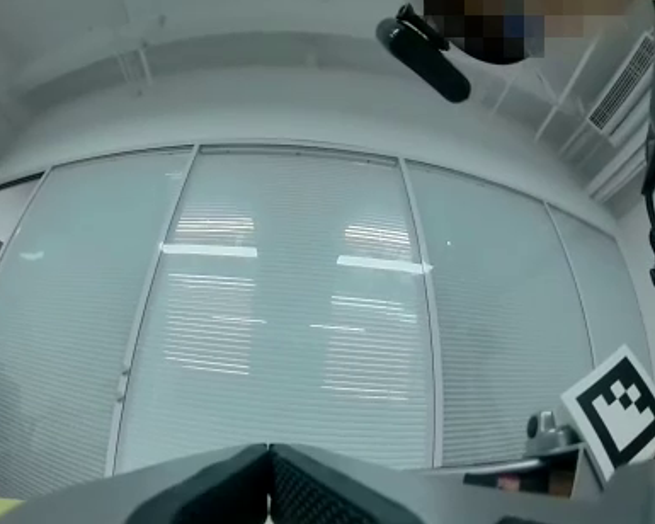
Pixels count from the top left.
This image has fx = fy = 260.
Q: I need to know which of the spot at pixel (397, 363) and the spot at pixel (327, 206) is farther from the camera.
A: Of the spot at pixel (397, 363) and the spot at pixel (327, 206), the camera is farther from the spot at pixel (327, 206).
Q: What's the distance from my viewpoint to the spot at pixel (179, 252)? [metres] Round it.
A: The camera sees the spot at pixel (179, 252) at a depth of 0.92 meters.
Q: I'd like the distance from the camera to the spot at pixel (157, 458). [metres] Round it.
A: The depth of the spot at pixel (157, 458) is 0.51 meters.
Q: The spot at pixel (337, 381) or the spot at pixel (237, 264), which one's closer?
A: Of the two, the spot at pixel (237, 264) and the spot at pixel (337, 381), the one nearest the camera is the spot at pixel (337, 381).
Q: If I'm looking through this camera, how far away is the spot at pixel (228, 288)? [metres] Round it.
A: From where the picture was taken, the spot at pixel (228, 288) is about 0.88 meters away.
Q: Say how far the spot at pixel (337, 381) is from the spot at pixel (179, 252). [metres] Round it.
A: Measured point to point, the spot at pixel (337, 381) and the spot at pixel (179, 252) are 0.79 meters apart.
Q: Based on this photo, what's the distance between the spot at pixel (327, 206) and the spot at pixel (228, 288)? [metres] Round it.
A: Measured point to point, the spot at pixel (327, 206) and the spot at pixel (228, 288) are 0.59 meters apart.
